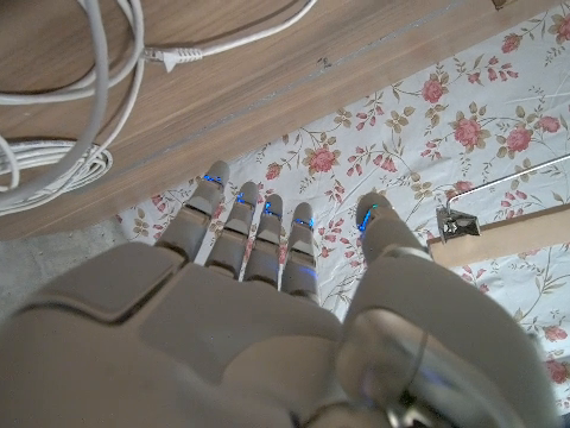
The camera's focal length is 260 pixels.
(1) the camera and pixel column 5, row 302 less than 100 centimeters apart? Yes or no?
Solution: yes
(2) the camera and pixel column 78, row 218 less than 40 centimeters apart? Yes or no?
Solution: no
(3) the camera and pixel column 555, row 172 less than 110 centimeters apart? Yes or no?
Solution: yes
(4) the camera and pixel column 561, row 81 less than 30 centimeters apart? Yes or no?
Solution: no
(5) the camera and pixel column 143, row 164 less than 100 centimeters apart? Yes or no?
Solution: yes
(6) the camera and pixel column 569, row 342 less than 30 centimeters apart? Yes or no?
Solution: no
